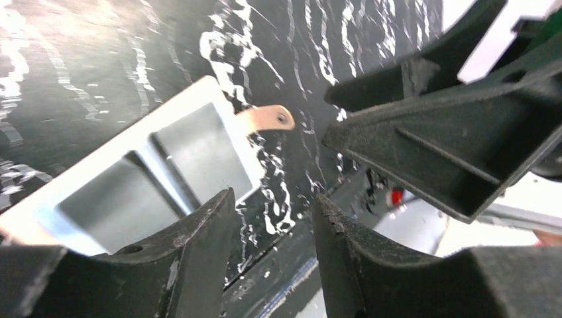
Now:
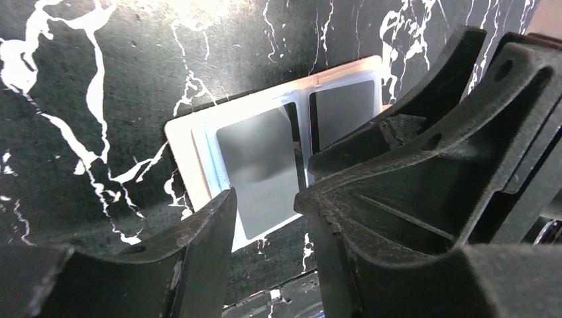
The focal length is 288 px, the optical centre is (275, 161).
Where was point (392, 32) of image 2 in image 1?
[215, 49]
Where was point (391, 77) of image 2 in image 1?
[235, 88]
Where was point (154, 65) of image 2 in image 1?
out of view
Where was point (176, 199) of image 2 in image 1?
hidden
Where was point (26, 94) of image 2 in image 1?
out of view
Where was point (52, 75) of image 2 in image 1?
out of view
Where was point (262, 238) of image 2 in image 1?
hidden
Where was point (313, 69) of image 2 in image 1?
[145, 110]
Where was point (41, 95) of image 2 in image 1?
out of view
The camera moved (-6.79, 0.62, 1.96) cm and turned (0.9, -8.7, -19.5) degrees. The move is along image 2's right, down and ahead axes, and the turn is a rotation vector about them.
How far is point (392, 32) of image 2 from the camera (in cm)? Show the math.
In image 1: (215, 49)
Lens distortion: small
With the camera's turn undone = (215, 49) rotated by (-0.9, 8.7, 19.5) degrees = (298, 49)
Shift in x = 298 − 392 = -94 px
Pixels from centre = 298 − 275 = 23 px
Depth = (focal length × move right − pixels from centre × move ahead) ÷ shift = (288 × (-6.79) − 23 × 1.96) ÷ (-94) = (-1955.52 − 45.08) ÷ (-94) = -2000.6 ÷ (-94) = 21.3 cm
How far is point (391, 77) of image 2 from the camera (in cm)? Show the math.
In image 1: (235, 88)
Lens distortion: small
With the camera's turn undone = (235, 88) rotated by (-0.9, 8.7, 19.5) degrees = (304, 91)
Shift in x = 304 − 391 = -87 px
Pixels from centre = 304 − 275 = 29 px
Depth = (focal length × move right − pixels from centre × move ahead) ÷ shift = (288 × (-6.79) − 29 × 1.96) ÷ (-87) = (-1955.52 − 56.84) ÷ (-87) = -2012.36 ÷ (-87) = 23.1 cm
